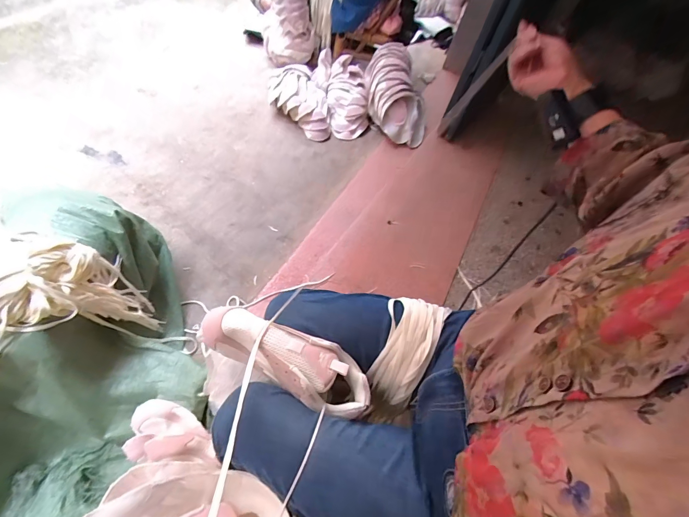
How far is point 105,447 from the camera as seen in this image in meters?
0.69

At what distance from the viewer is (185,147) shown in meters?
1.36

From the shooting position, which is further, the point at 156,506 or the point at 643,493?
the point at 156,506

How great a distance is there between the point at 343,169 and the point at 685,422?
1357mm

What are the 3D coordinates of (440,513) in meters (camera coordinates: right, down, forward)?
(0.098, 0.260, 0.335)

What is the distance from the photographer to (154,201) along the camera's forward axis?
1.18 m

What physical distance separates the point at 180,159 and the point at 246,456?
124.5 cm

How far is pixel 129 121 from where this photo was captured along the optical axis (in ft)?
4.73

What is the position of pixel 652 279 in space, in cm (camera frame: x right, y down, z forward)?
(18.7, 1.2, 19.9)

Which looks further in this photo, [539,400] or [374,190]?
[374,190]

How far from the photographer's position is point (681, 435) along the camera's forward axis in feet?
0.49

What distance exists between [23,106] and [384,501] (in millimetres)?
2041

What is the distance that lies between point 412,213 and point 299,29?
110.1cm

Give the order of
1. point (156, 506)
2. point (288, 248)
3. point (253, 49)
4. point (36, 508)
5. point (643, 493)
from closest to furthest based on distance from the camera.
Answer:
point (643, 493) → point (156, 506) → point (36, 508) → point (288, 248) → point (253, 49)

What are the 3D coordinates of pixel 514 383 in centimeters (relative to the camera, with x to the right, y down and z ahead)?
(13.4, 9.9, 25.8)

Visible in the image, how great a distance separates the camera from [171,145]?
1390 millimetres

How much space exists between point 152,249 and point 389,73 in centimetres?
118.0

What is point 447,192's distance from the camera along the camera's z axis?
152.0 centimetres

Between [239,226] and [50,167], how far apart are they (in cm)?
80.2

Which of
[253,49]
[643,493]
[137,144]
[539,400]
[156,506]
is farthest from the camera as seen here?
[253,49]

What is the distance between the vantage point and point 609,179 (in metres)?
0.37

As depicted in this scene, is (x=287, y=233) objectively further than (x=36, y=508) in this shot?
Yes

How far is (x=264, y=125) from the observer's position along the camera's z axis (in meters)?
1.50
